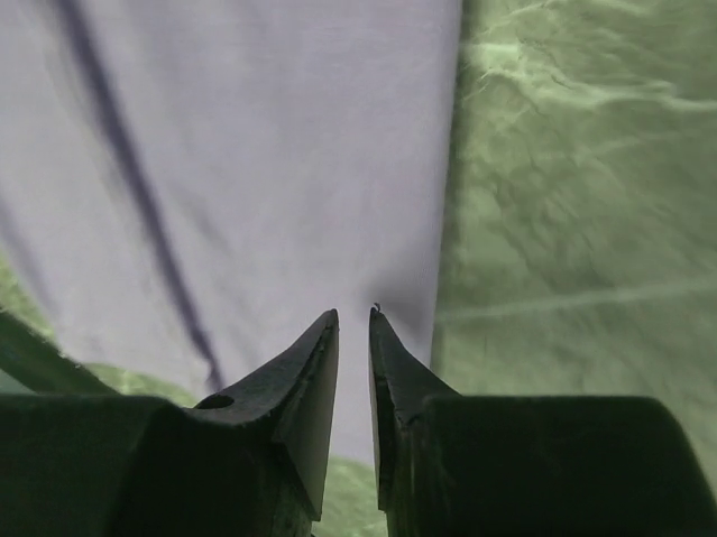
**Question:** From the camera, how far is point (x=172, y=167) in meters?
**Answer:** 0.165 m

**Question:** From the camera, how far is point (x=378, y=91) in meters?
**Answer:** 0.117 m

**Question:** From the camera, how far is point (x=513, y=235) in meters?
**Answer:** 0.128 m

**Question:** From the camera, how far is point (x=597, y=33) in meters?
**Answer:** 0.091 m

**Question:** From the camera, how far is point (x=624, y=294) in meters?
**Answer:** 0.126 m

**Question:** From the camera, how far is point (x=129, y=196) in meters?
**Answer:** 0.185 m

**Question:** What's the camera depth reading for point (x=446, y=67) in meters?
**Answer:** 0.107 m

